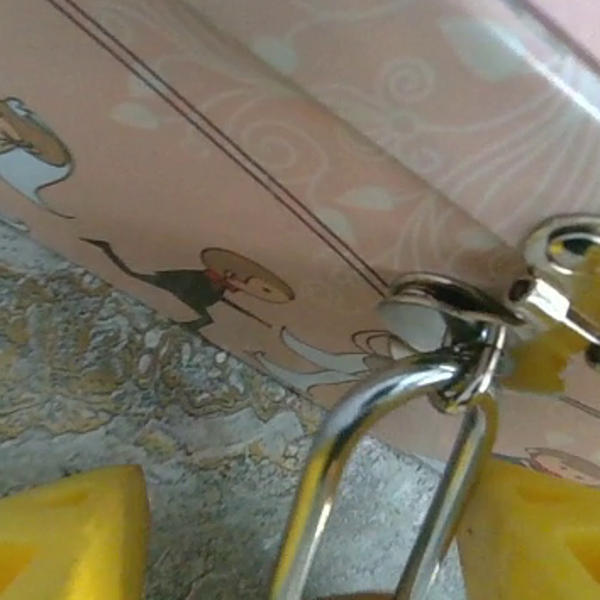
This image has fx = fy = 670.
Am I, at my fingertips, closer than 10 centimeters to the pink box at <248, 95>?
yes

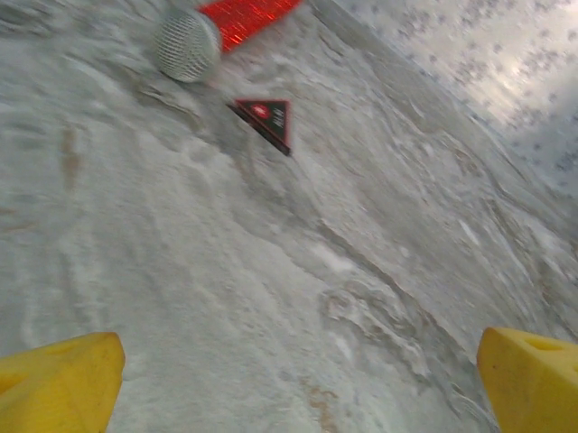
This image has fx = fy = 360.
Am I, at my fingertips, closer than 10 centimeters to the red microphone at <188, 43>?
no

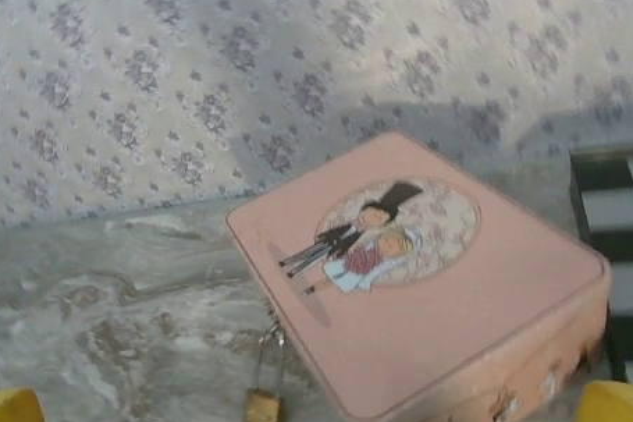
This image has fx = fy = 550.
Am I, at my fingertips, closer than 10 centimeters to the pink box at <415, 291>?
no

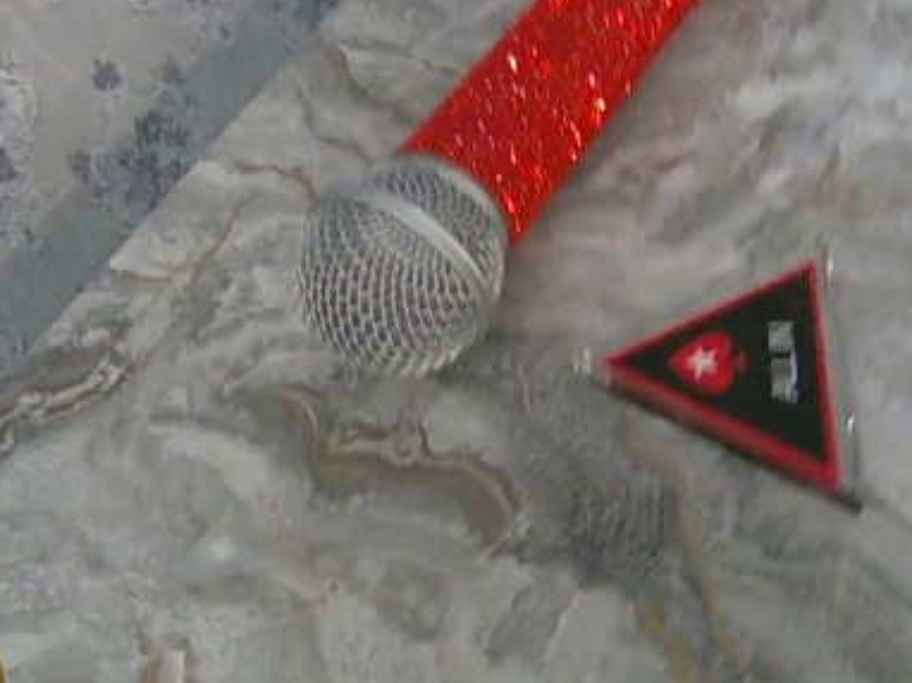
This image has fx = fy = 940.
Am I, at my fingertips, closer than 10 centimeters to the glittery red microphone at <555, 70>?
no

